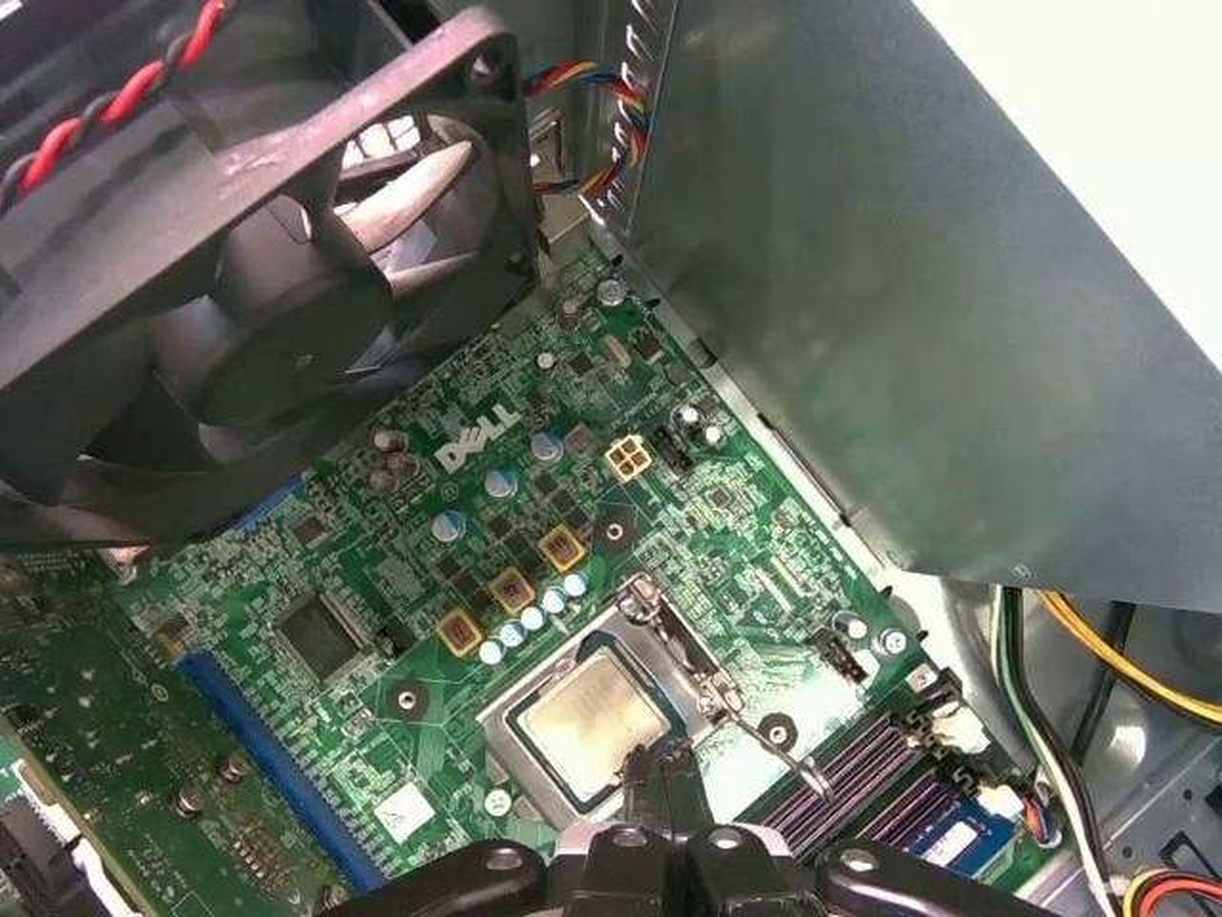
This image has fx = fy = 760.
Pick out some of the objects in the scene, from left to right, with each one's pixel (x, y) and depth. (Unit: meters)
multicolored wire bundle: [29, 170], 0.070 m
black cooling fan: [201, 298], 0.103 m
green expansion card: [558, 553], 0.213 m
multicolored wire bundle: [569, 71], 0.141 m
multicolored wire bundle: [1037, 818], 0.208 m

